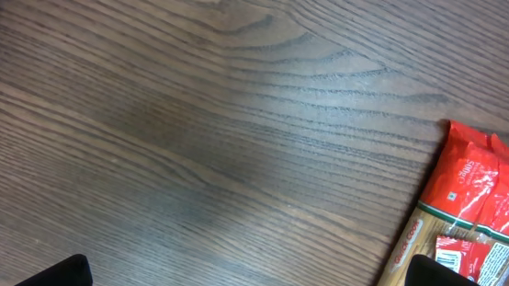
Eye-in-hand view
Could you estimate how far the barcode is from the camera (millimeters)? Tell me briefly.
Somewhere near 214 mm.
what's the side-to-side gap from the fingers to the barcode
Measure in millimeters. Tell me briefly.
Should be 148 mm to the right.
